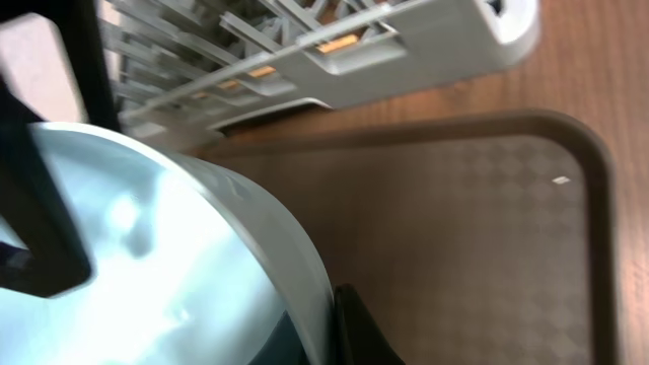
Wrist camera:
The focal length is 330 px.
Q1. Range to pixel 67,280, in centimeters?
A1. Approx. 9.5 cm.

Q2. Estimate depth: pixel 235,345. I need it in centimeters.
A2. Approx. 11.7 cm.

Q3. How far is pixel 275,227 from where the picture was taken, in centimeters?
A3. Approx. 8.8 cm.

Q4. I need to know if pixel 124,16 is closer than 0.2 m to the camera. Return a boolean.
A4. False

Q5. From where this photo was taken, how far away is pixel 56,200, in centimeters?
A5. Approx. 8.2 cm.

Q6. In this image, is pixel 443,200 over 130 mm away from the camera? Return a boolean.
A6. True

